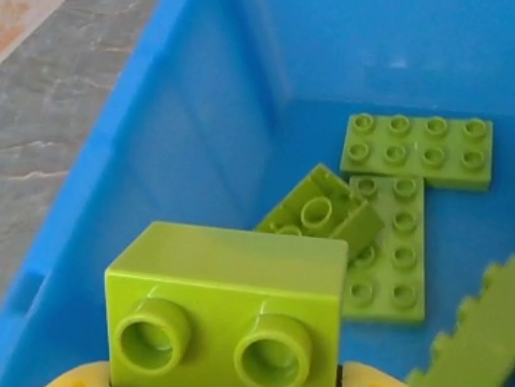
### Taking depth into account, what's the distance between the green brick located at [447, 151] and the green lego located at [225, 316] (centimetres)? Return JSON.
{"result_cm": 19.9}

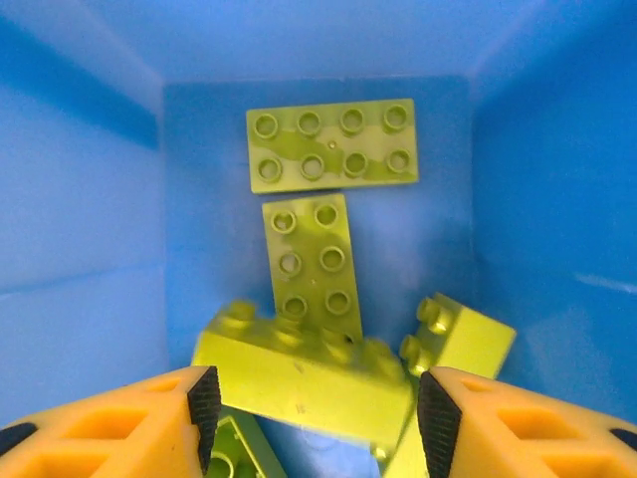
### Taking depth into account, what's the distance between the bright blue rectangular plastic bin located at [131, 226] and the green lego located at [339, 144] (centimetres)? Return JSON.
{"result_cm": 7.9}

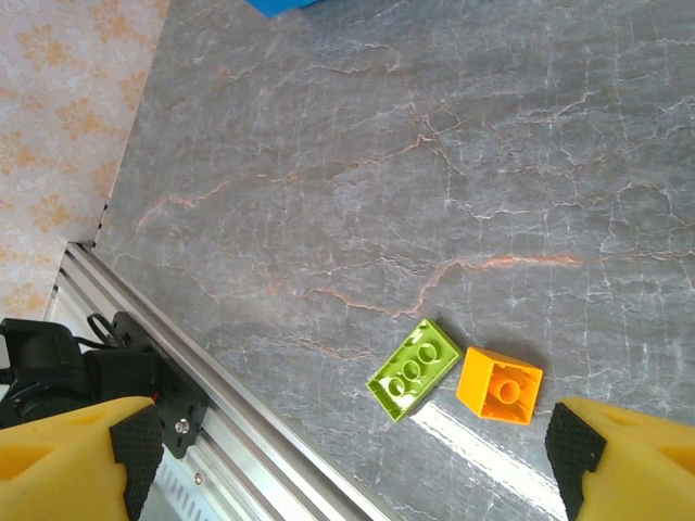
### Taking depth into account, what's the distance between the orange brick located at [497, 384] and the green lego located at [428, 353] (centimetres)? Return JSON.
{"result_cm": 5.1}

